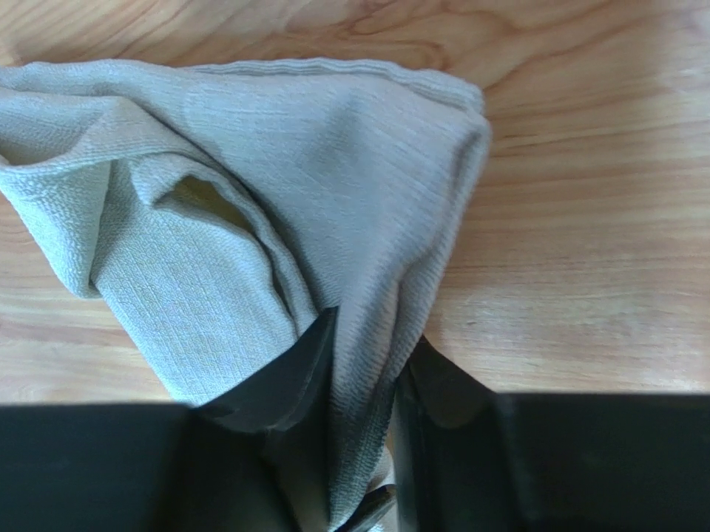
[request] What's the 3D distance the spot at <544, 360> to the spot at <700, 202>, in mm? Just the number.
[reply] 61
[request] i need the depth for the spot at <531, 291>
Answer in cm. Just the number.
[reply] 12.3
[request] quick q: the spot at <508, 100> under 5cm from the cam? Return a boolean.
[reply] False
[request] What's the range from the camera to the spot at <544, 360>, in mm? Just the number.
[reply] 137
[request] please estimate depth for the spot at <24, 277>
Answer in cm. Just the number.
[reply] 23.8
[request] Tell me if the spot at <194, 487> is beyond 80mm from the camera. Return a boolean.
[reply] False
